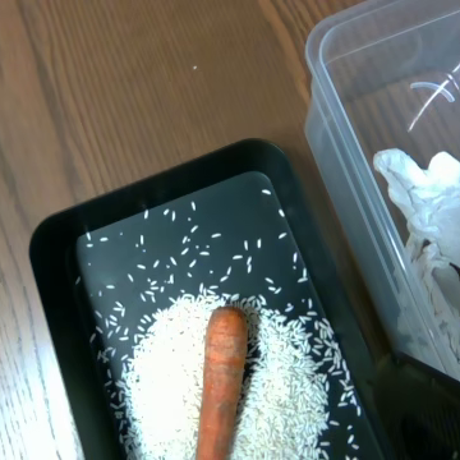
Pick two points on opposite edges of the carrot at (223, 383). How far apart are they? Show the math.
True size: about 2.4 cm
Edges: (203, 382), (240, 385)
Apparent size = sqrt((240 - 203)^2 + (385 - 382)^2) = 37 px
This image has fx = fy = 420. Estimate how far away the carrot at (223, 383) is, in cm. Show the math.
Depth = focal length * true size / apparent size = 420 * 2.4 / 37 = 27.2 cm
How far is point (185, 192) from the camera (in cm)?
31.1
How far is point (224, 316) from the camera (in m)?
0.27
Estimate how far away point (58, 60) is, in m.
0.35
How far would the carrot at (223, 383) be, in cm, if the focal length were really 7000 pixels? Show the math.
Depth = focal length * true size / apparent size = 7000 * 2.4 / 37 = 454.1 cm
